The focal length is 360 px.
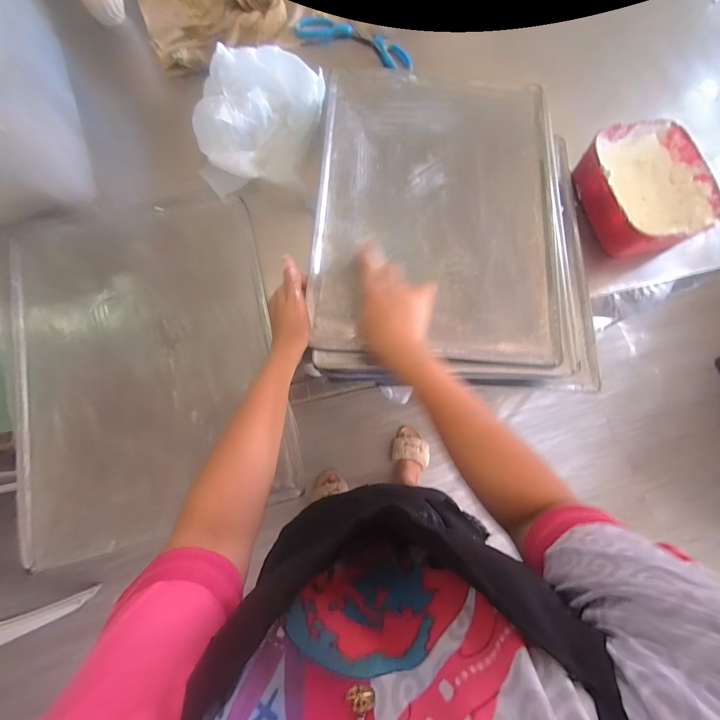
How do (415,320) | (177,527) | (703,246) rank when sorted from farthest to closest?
(703,246), (415,320), (177,527)

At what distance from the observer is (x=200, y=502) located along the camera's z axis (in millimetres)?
325

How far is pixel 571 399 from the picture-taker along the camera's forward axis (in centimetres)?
136.0

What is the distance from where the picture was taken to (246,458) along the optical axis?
0.356 metres

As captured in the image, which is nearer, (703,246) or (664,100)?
(703,246)

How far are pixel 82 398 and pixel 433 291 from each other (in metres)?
0.482

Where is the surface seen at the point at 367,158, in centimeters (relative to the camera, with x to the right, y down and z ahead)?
(1.0, -29.6, 52.6)

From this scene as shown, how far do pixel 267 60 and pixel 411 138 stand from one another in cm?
27.1

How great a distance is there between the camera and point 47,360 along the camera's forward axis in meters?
0.483

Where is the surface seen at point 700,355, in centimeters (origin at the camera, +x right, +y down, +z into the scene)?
(144.0, -1.8, 152.5)

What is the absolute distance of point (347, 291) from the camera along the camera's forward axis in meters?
0.470

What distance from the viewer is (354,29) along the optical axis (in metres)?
0.665

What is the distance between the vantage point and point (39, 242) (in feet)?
1.697

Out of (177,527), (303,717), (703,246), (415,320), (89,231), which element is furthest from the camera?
(703,246)

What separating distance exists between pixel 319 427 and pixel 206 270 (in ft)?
2.655

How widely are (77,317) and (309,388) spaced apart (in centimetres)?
77.8

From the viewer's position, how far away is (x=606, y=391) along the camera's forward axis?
136.5 cm

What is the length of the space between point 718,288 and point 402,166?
1.789 m

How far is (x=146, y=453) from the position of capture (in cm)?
47.1

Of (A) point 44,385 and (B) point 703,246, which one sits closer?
(A) point 44,385

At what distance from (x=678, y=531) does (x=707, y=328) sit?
858mm

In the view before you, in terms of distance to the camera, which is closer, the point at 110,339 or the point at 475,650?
the point at 475,650

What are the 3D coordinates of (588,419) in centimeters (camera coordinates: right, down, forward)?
(86.9, 22.6, 137.3)
